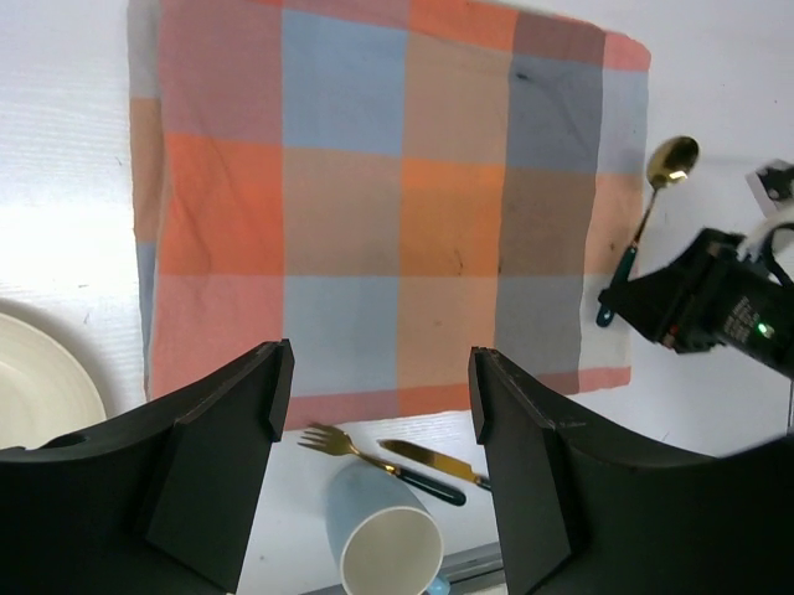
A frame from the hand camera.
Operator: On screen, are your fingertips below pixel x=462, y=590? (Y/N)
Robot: N
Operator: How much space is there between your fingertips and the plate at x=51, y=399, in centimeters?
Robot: 33.4 cm
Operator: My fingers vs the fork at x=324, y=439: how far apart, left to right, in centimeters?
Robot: left: 6.0 cm
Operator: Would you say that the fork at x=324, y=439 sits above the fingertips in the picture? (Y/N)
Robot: N
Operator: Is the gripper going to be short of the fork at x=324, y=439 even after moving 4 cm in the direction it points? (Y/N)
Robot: Y
